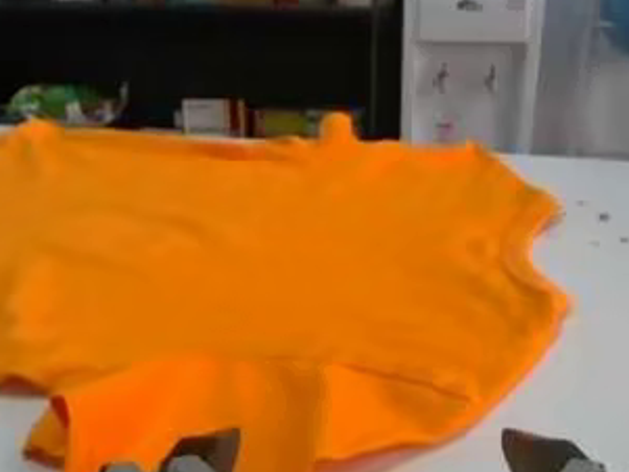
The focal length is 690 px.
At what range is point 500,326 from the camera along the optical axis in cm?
36.1

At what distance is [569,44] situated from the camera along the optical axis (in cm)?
174.7

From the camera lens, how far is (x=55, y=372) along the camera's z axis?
0.331 meters

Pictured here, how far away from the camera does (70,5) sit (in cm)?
187.6

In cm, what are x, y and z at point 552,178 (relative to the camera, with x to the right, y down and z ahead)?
(20.2, -4.8, 58.2)

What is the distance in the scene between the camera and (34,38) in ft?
7.047

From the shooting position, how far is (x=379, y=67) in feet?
6.133

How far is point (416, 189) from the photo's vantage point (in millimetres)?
565

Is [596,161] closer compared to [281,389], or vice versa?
[281,389]

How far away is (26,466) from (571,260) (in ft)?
1.093

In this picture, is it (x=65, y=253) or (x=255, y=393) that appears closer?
(x=255, y=393)

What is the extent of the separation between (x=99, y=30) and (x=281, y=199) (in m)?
1.734

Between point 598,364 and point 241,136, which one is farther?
point 241,136

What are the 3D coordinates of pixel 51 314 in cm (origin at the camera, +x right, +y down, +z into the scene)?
(-14.6, 4.4, 38.6)

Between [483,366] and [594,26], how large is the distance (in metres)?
1.392

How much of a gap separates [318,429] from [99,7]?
1.812 metres

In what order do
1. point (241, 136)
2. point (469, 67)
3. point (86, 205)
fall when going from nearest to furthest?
point (86, 205)
point (469, 67)
point (241, 136)

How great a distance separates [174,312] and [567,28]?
161.7 centimetres

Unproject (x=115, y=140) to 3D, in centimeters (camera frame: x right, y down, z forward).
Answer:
(-20.0, -9.5, 71.4)

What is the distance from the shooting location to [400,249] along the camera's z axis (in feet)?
1.507

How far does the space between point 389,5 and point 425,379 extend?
1526 millimetres

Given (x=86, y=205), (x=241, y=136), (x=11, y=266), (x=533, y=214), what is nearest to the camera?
(x=11, y=266)

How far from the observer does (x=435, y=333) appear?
1.181 ft
